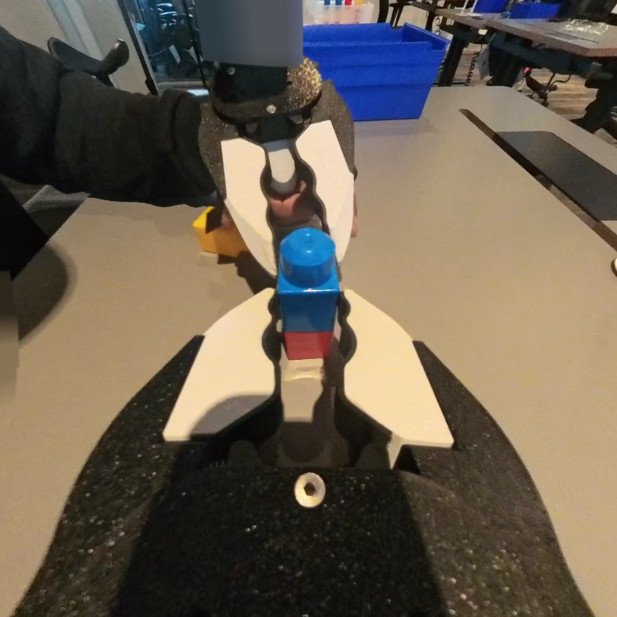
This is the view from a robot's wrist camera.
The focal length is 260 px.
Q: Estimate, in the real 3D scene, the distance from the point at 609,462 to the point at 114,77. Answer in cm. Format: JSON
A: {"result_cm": 375.8}
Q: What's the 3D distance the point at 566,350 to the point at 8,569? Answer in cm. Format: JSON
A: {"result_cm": 35.6}
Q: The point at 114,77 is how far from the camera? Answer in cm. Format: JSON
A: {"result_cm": 241.8}
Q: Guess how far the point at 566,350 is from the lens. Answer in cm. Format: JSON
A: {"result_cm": 19.4}
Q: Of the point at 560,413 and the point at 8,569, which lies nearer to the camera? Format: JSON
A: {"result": "point at 8,569"}
